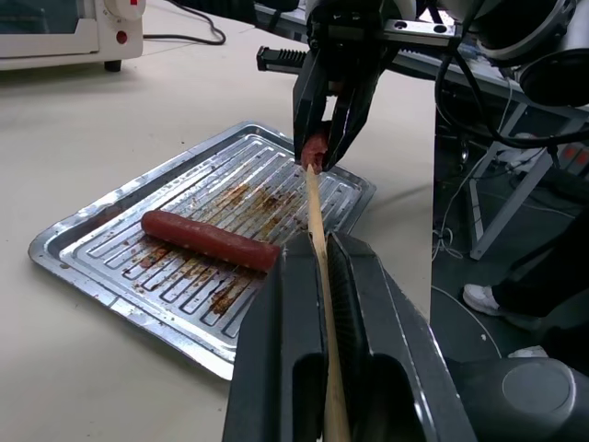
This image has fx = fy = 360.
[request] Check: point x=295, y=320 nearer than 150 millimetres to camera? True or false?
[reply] true
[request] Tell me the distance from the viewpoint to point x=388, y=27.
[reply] 192 millimetres
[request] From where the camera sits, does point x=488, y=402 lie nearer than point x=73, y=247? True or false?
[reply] false
